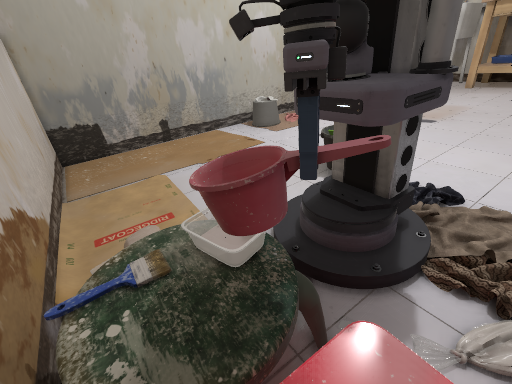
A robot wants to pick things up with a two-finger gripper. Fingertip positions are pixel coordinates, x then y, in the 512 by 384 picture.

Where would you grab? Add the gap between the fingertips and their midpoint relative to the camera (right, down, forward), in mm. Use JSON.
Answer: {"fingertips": [[111, 278], [121, 294]], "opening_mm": 58, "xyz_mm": [-262, 176, 480]}

